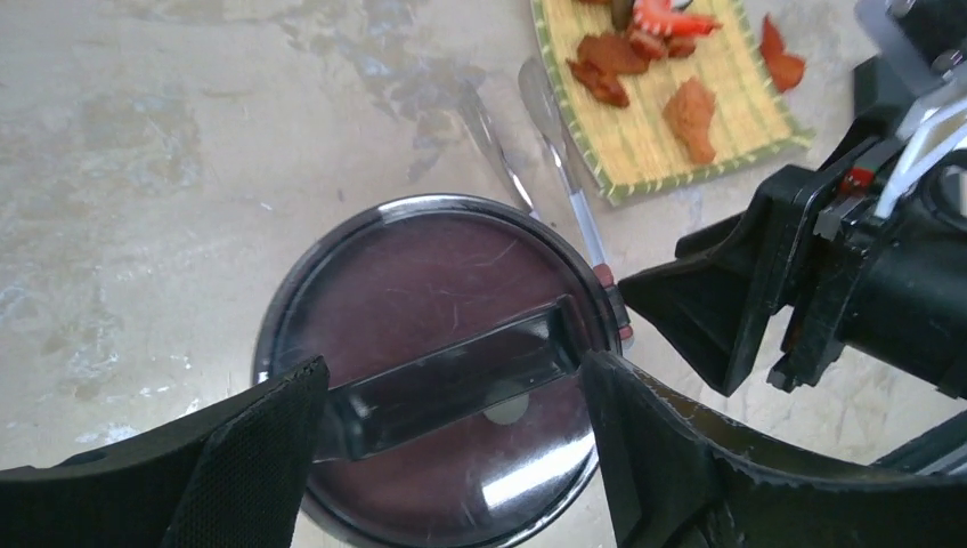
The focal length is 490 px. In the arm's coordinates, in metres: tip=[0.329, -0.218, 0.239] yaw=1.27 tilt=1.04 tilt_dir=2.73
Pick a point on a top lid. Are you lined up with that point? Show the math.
Top lid: at (445, 301)
Going straight down, the gripper lands at: (458, 360)
Error right in the picture: about -0.002 m
Error up in the picture: about 0.023 m
Picture right, in the arm's axes = (cos(yaw), sin(yaw)) = (cos(1.27), sin(1.27)) = (0.296, 0.955)
Picture up, in the arm's axes = (-sin(yaw), cos(yaw)) = (-0.955, 0.296)
Move = error right * picture right + error up * picture up = -0.002 * (0.296, 0.955) + 0.023 * (-0.955, 0.296) = (-0.023, 0.005) m
Target = tip + move = (0.329, -0.218) + (-0.023, 0.005) = (0.306, -0.213) m
Distance to move = sqrt((-0.023)^2 + 0.005^2) = 0.024 m
Lined up (within 0.02 m)? 0.024 >= 0.02, so no
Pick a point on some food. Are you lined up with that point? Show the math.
Food: at (690, 109)
Going straight down, the gripper lands at: (458, 360)
Error right in the picture: about 0.210 m
Error up in the picture: about 0.208 m
Picture right, in the arm's axes = (cos(yaw), sin(yaw)) = (cos(1.27), sin(1.27)) = (0.296, 0.955)
Picture up, in the arm's axes = (-sin(yaw), cos(yaw)) = (-0.955, 0.296)
Move = error right * picture right + error up * picture up = 0.210 * (0.296, 0.955) + 0.208 * (-0.955, 0.296) = (-0.136, 0.262) m
Target = tip + move = (0.329, -0.218) + (-0.136, 0.262) = (0.193, 0.044) m
Distance to move = sqrt((-0.136)^2 + 0.262^2) = 0.295 m
Lined up (within 0.02 m)? 0.295 >= 0.02, so no
